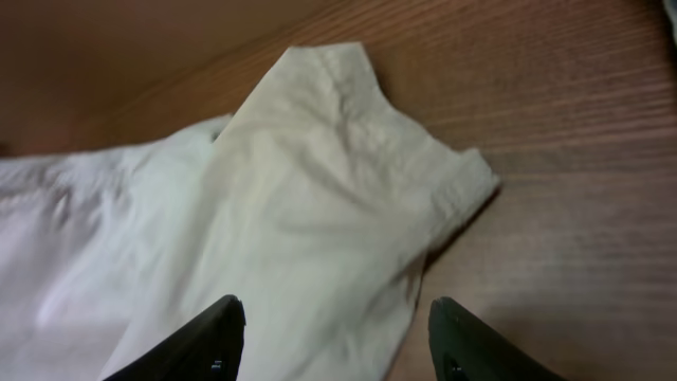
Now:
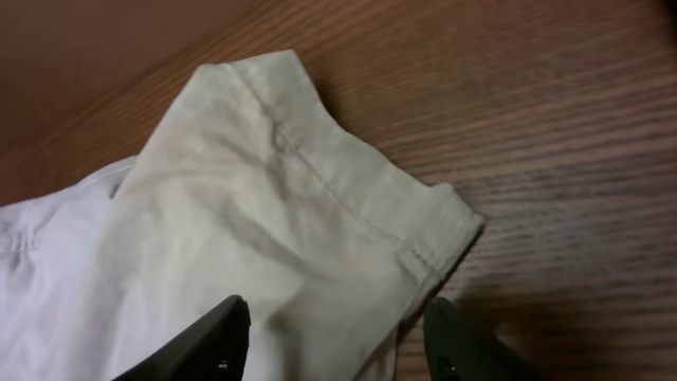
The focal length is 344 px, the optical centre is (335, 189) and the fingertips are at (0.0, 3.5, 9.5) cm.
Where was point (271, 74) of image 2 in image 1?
[342, 59]
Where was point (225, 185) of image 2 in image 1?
[303, 137]
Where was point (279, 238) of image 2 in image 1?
[341, 179]
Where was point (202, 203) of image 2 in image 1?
[284, 148]
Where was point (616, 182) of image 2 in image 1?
[608, 161]
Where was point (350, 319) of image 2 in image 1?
[391, 239]
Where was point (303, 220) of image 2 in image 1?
[360, 169]
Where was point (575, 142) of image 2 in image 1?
[580, 130]
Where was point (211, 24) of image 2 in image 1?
[285, 18]
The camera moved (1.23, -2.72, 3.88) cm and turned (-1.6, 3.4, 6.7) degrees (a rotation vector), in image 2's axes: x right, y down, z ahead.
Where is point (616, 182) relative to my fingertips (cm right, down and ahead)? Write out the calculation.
Same point in image 1: (608, 161)
Lens distortion: small
Without the rotation = (608, 161) rotated by (1.6, -3.4, -6.7) degrees = (572, 123)
Parallax in y = 123 - 182 = -59 px
Pixels from centre = 123 - 189 = -66 px
Depth = (focal length * move down - pixels from centre * move ahead) / parallax = (344 * (-2.72) - (-66) * 3.88) / (-59) = (-935.68 - (-256.08)) / (-59) = -679.6 / (-59) = 11.5 cm
Right of the camera = (x - centre x) * depth / focal length = (616 - 335) * 11.5 / 344 = 9.4 cm
Down from the camera = (y - centre y) * depth / focal length = (182 - 189) * 11.5 / 344 = -0.2 cm
From the fingertips = (right, down, depth) - fingertips = (9.4, -0.2, 11.5) - (0.0, 3.5, 9.5) = (9.4, -3.7, 2.0) cm
Between the fingers? no
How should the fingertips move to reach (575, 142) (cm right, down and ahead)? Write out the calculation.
Same point in image 1: (580, 130)
Lens distortion: small
Without the rotation = (580, 130) rotated by (1.6, -3.4, -6.7) degrees = (543, 96)
Parallax in y = 96 - 142 = -46 px
Pixels from centre = 96 - 189 = -93 px
Depth = (focal length * move down - pixels from centre * move ahead) / parallax = (344 * (-2.72) - (-93) * 3.88) / (-46) = (-935.68 - (-360.84)) / (-46) = -574.84 / (-46) = 12.5 cm
Right of the camera = (x - centre x) * depth / focal length = (575 - 335) * 12.5 / 344 = 8.7 cm
Down from the camera = (y - centre y) * depth / focal length = (142 - 189) * 12.5 / 344 = -1.7 cm
From the fingertips = (right, down, depth) - fingertips = (8.7, -1.7, 12.5) - (0.0, 3.5, 9.5) = (8.7, -5.2, 3.0) cm
Between the fingers? no
